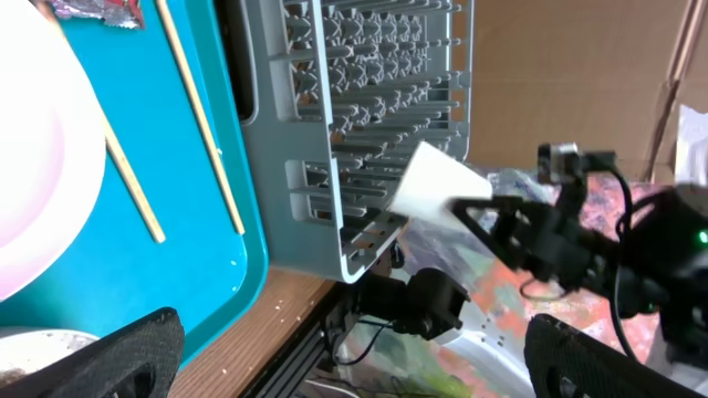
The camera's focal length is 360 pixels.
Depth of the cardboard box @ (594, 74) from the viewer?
73.8 centimetres.

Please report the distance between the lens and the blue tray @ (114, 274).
25.4 centimetres.

